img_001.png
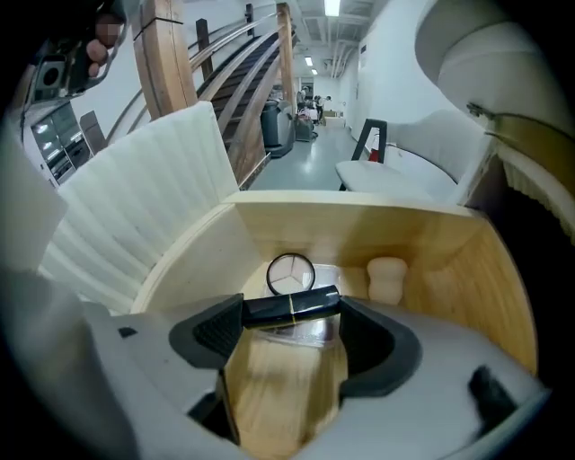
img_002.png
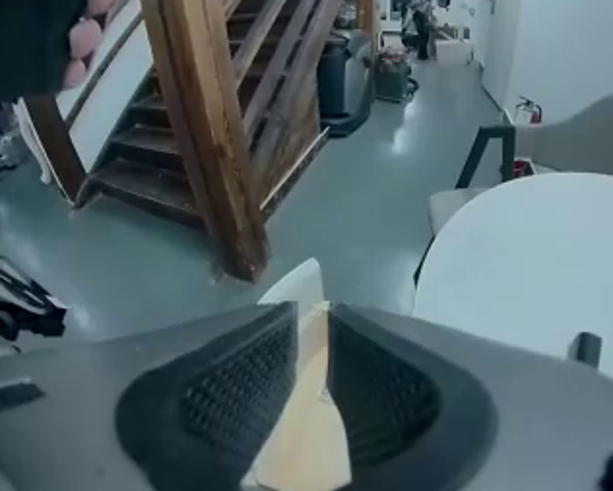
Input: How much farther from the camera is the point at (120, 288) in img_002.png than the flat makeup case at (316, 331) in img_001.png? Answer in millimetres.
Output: 1137 mm.
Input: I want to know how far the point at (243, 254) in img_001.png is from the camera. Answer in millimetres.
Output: Around 127 mm.
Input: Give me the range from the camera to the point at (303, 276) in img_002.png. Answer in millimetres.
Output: Around 358 mm.
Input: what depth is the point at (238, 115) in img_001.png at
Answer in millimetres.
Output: Around 981 mm.
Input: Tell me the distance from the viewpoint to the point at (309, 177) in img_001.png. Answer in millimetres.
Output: Around 1361 mm.
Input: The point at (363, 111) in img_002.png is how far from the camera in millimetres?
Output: Around 2133 mm.
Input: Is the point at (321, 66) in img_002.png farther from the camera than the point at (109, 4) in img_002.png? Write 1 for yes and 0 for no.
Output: 1
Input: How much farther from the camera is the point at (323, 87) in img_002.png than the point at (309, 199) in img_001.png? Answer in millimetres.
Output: 1675 mm.
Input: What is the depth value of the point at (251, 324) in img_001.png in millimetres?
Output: Around 81 mm.
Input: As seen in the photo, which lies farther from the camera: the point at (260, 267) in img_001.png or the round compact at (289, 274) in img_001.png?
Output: The point at (260, 267) in img_001.png.
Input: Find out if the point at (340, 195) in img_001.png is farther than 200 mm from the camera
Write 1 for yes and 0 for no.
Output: 0
